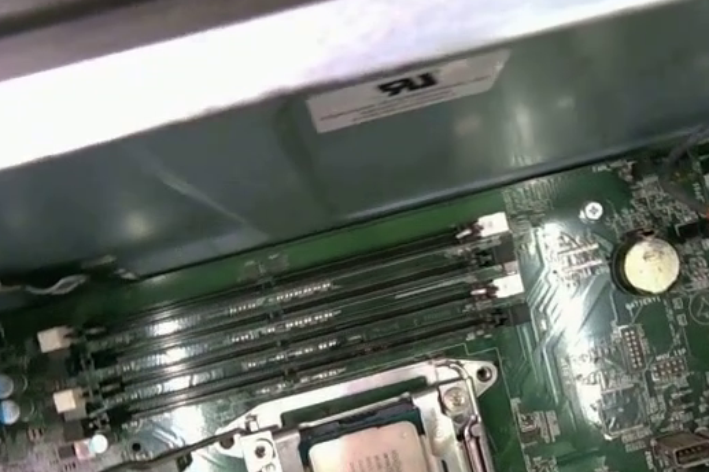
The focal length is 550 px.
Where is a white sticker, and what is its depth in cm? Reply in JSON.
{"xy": [409, 91], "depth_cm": 8.3}
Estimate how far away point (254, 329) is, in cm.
19.2
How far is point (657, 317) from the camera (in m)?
0.197
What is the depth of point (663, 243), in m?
0.190
